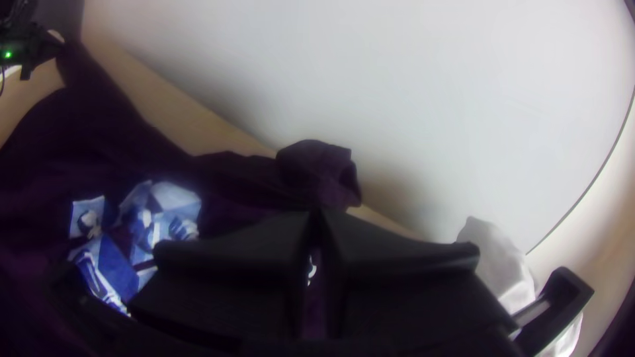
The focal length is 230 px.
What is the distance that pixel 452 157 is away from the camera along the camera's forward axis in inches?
16.39

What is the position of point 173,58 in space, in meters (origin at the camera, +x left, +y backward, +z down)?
(0.391, -0.487, -0.253)

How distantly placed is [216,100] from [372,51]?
1.230 ft

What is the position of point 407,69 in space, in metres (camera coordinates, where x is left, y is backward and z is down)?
(-0.162, -0.369, -0.149)

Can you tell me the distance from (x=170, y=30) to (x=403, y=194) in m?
0.727

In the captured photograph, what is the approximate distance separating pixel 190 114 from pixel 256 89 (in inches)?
6.44

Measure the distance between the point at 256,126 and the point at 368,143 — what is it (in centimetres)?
25.6

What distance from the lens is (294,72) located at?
43.2 centimetres

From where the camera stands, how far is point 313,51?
1.319ft

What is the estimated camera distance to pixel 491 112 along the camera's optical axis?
0.348m

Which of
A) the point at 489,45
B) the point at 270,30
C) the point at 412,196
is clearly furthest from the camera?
the point at 412,196

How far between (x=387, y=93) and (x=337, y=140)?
0.142 m

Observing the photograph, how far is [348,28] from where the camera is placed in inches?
14.38

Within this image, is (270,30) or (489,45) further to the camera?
(270,30)

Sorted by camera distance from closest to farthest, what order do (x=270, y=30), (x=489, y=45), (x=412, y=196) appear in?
(x=489, y=45)
(x=270, y=30)
(x=412, y=196)

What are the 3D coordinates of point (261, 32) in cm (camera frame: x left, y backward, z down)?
(11.5, -40.7, -24.4)

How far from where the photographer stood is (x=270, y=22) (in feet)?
1.292

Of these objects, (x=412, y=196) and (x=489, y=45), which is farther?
(x=412, y=196)

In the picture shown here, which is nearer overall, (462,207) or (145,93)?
(145,93)

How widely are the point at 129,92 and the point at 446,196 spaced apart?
70.4 cm

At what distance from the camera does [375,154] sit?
464 millimetres

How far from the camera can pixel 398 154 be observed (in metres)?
0.449

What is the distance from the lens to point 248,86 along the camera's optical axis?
0.472m
